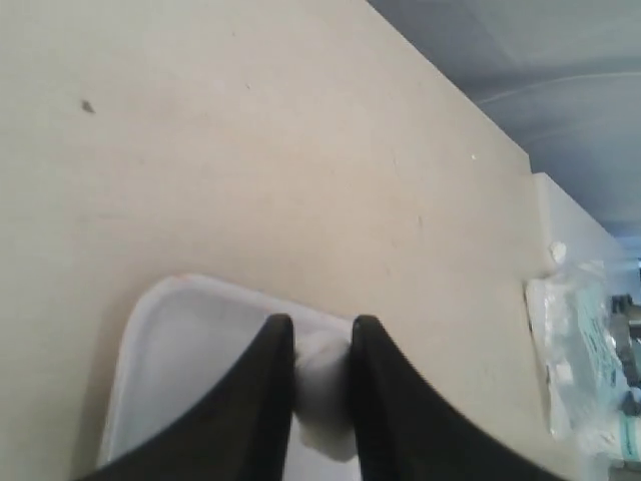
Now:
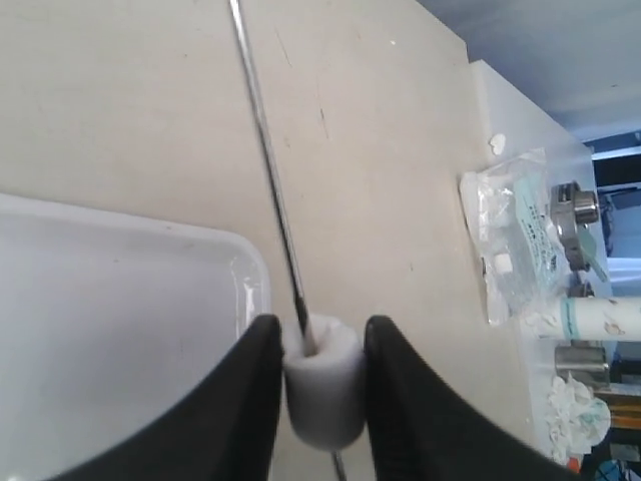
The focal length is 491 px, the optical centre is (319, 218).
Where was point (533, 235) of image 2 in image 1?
[594, 348]
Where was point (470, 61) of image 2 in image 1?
[533, 172]
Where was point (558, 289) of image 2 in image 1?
[617, 405]
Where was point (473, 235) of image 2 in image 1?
[538, 343]
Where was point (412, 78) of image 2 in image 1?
[486, 189]
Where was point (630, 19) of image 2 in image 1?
out of view
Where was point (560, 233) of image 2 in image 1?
[615, 347]
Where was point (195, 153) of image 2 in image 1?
[332, 253]
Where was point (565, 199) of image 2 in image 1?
[619, 312]
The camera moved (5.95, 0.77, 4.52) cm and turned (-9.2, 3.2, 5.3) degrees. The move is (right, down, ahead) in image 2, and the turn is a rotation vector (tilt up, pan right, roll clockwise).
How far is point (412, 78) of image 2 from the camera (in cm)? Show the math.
Same point in image 1: (486, 189)
Lens distortion: small
Without the rotation = (486, 189) rotated by (9.2, -3.2, -5.3) degrees = (453, 95)
Shift in x = 453 - 412 = 41 px
Pixels from centre = 453 - 319 = 134 px
Depth = (focal length * move right - pixels from centre * move ahead) / shift = (491 * 5.95 - 134 * 4.52) / 41 = (2921.45 - 605.68) / 41 = 2315.77 / 41 = 56.5 cm
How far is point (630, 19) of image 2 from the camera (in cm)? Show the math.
Same point in image 1: out of view, so can't triangulate
Estimated depth ~ 99.2 cm
